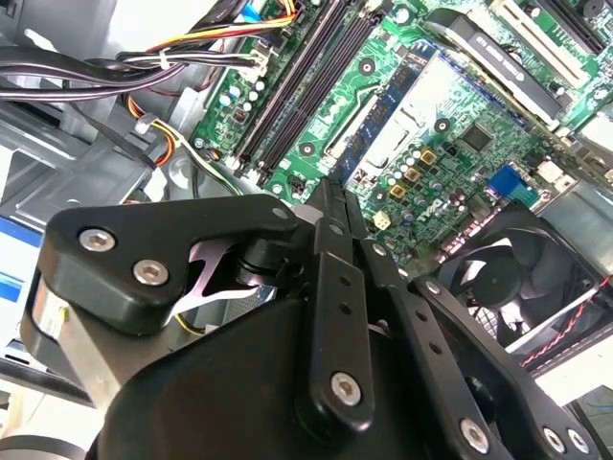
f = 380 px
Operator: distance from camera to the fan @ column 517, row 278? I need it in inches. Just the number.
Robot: 9.5
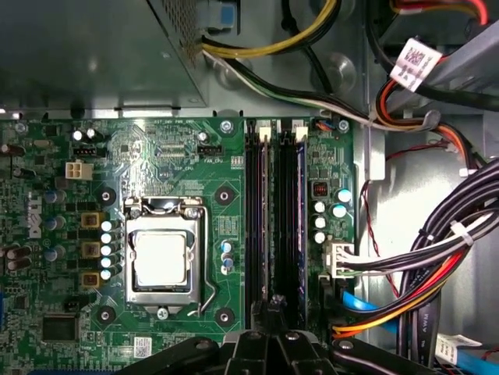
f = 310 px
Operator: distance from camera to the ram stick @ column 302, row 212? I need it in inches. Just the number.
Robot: 6.9
